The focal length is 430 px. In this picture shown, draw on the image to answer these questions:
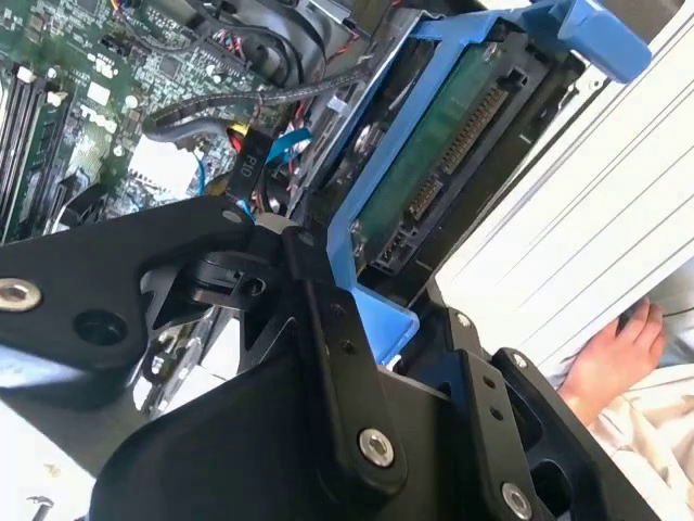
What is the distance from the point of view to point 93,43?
28.8 cm

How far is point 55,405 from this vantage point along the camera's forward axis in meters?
0.06

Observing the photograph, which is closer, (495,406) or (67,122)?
(495,406)

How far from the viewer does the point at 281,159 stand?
28.6 centimetres

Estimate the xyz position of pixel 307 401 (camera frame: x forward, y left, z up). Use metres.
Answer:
(0.074, 0.007, -0.024)

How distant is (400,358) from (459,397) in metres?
0.03

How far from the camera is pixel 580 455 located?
3.55 inches

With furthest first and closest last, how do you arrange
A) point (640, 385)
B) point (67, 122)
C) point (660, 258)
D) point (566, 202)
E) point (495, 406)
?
point (640, 385), point (660, 258), point (566, 202), point (67, 122), point (495, 406)

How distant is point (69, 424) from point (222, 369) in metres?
0.20

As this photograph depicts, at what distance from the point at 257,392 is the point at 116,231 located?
4.2 centimetres

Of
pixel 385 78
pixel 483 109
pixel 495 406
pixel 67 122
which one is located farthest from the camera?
pixel 67 122

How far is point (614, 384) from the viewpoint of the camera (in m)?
0.60

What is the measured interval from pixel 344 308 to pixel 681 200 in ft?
1.36

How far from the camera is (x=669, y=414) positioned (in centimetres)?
62.3

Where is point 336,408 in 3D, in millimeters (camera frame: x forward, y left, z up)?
(67, 1, -23)

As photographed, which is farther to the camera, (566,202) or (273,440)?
(566,202)

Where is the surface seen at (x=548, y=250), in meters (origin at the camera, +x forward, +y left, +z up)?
(0.399, -0.189, 0.009)

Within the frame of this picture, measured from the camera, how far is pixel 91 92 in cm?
30.4

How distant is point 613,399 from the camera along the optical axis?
616mm

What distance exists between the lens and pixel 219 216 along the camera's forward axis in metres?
0.10

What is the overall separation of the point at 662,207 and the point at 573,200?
8.3cm

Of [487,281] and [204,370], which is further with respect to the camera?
[487,281]
